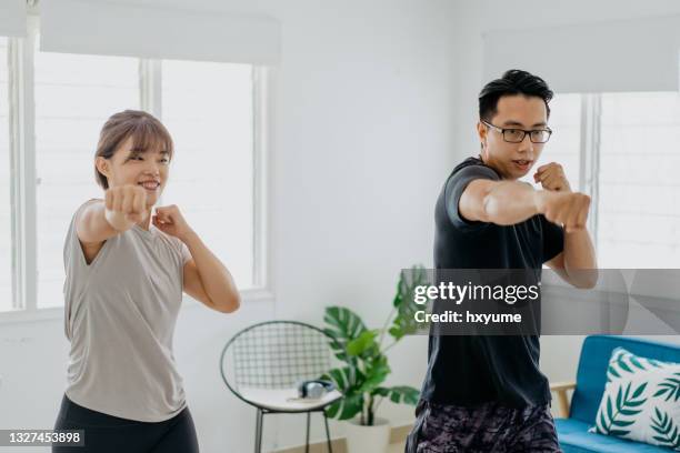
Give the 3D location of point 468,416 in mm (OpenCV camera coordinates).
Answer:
(288, 427, 2051)

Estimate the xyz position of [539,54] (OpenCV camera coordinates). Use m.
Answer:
(0.95, -0.82, 4.36)

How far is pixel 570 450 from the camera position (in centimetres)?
352

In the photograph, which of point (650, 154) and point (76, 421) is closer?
point (76, 421)

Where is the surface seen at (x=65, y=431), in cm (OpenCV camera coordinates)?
(-60, 45, 199)

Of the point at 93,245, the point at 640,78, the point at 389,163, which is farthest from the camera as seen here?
the point at 389,163

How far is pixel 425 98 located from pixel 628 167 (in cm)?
116

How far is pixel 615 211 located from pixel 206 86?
75.9 inches

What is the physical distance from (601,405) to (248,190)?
1.80m

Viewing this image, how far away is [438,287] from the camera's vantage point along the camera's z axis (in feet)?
6.72

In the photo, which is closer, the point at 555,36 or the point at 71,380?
the point at 71,380

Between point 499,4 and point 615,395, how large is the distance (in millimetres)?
2067

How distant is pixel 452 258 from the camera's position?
6.63 ft

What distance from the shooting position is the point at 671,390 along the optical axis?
3.47 m

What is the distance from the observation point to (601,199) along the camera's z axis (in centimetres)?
422

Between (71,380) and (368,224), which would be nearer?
(71,380)

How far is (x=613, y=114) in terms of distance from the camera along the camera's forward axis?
4148mm

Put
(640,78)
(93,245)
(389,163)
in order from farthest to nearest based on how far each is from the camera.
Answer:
(389,163), (640,78), (93,245)

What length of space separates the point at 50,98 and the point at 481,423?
233 cm

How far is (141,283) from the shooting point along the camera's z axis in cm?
206

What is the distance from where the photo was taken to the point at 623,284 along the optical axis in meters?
4.08

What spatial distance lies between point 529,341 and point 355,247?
8.19 feet

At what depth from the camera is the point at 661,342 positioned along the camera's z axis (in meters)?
3.75
